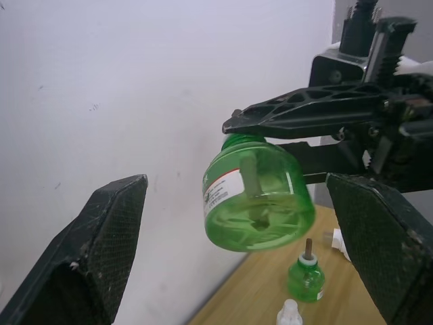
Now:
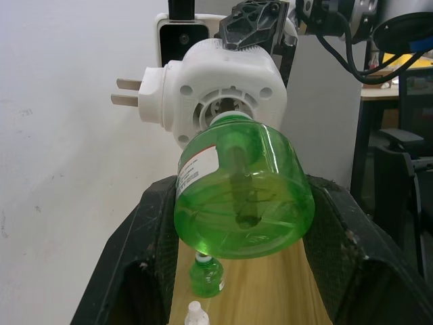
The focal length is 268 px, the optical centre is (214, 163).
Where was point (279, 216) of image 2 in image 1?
on the gripper
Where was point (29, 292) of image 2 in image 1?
[161, 240]
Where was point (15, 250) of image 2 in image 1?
[158, 204]
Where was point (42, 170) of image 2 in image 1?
[187, 143]
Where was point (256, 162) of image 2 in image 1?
moved
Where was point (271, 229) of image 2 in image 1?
on the gripper
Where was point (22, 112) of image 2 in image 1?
[182, 91]
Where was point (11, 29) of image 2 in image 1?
[187, 23]
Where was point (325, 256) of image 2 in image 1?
on the gripper
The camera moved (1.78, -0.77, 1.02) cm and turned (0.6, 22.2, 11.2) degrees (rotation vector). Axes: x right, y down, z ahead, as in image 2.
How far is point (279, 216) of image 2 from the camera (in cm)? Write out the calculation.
Match in image 1: it moves with the camera, so can't triangulate
Depth by eye ≈ 7.6 cm
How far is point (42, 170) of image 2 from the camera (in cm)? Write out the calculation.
Match in image 1: (187, 143)
Lens distortion: small
With the camera's turn undone = (187, 143) rotated by (-0.6, -22.2, -11.2) degrees = (69, 161)
Parallax in x = 69 − 42 = 27 px
Pixels from centre = 69 − 214 = -145 px
Depth = (focal length × move right − pixels from centre × move ahead) ÷ parallax = (268 × 1.78 − (-145) × 1.02) ÷ 27 = (477.04 − (-147.9)) ÷ 27 = 624.94 ÷ 27 = 23.1 cm
